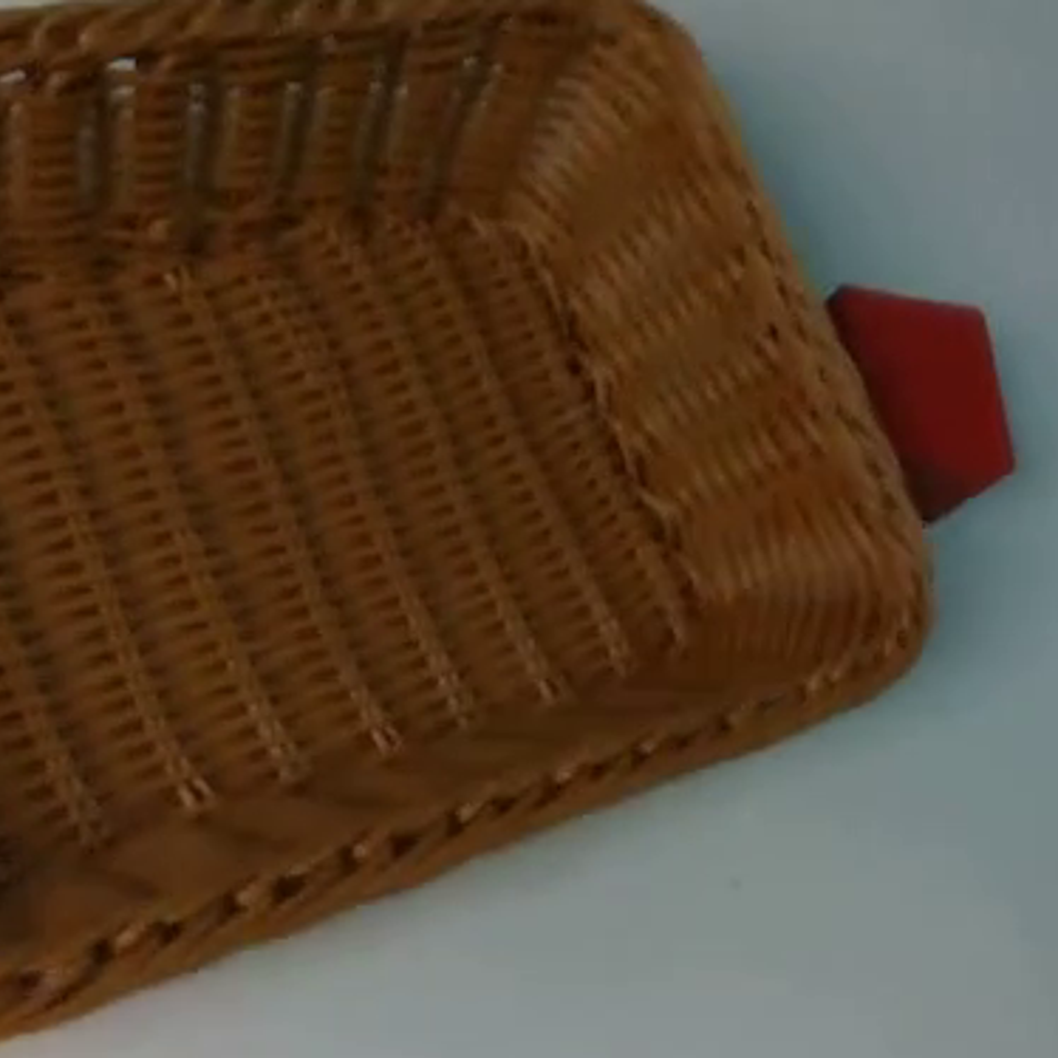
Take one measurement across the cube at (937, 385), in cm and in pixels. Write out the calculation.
Physical span ≈ 6.2 cm
Endpoints: (898, 296), (984, 489)
Span in pixels = sqrt((984 - 898)^2 + (489 - 296)^2) = 211 px
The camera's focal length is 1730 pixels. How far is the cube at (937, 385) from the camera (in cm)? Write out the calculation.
Distance = focal length * physical span / span in pixels = 1730 * 6.2 / 211 = 50.8 cm
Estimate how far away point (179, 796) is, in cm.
40.2
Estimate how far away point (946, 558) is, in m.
0.533
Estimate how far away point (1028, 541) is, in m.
0.549
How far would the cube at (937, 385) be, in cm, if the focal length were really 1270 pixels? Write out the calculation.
Distance = focal length * physical span / span in pixels = 1270 * 6.2 / 211 = 37.3 cm
